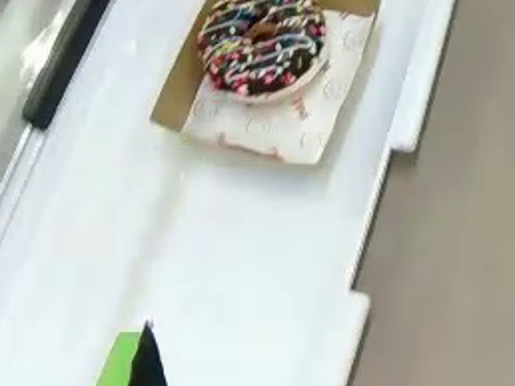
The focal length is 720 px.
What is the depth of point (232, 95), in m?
0.50
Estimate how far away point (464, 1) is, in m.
0.54
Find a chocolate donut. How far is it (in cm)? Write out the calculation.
Position in the image: (262, 39)
Edge pixels: (206, 70), (322, 12)
Span in the image = sqrt((322 - 206)^2 + (70 - 12)^2) = 130 px
Real span: about 9.1 cm
Distance from the camera = focal length * real span / span in the image = 720 * 9.1 / 130 = 50.4 cm
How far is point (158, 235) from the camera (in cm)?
48.0
